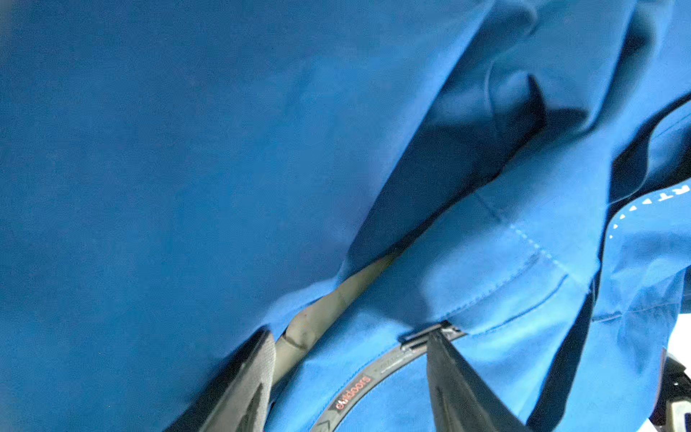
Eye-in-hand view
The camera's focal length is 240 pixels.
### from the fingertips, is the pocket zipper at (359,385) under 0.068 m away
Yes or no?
yes

